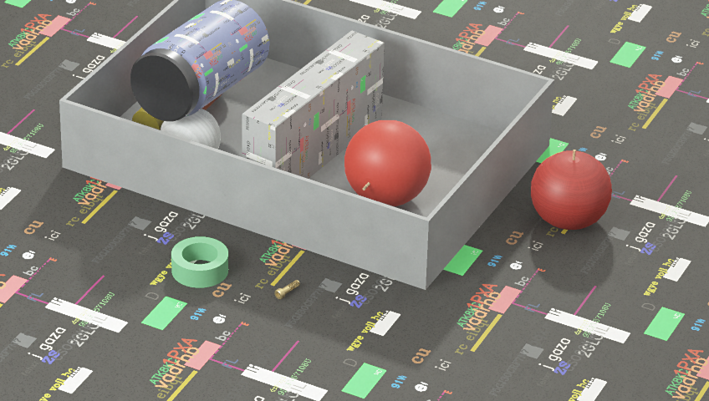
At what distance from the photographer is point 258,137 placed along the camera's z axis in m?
2.557

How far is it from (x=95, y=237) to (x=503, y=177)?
0.377 metres

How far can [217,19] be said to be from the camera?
2618 millimetres

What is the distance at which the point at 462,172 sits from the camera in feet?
8.660

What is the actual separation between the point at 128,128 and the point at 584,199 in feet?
1.373

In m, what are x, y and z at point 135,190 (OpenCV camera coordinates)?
(-0.202, -0.010, 2.606)

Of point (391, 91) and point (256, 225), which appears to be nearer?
point (256, 225)

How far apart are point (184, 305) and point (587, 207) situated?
1.225 feet

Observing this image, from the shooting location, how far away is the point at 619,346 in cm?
243.7

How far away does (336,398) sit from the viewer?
7.780ft

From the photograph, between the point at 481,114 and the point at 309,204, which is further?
the point at 481,114

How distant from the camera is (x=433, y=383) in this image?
94.11 inches

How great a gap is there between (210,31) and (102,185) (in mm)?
174

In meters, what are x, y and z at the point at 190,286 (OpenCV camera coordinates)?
(-0.145, 0.076, 2.491)

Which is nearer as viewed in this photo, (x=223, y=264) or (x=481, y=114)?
(x=223, y=264)

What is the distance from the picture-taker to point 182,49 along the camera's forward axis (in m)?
2.563

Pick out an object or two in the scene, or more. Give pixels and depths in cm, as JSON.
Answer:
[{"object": "jar", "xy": [200, 60], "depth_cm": 256.5}]

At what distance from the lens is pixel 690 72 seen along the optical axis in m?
2.795
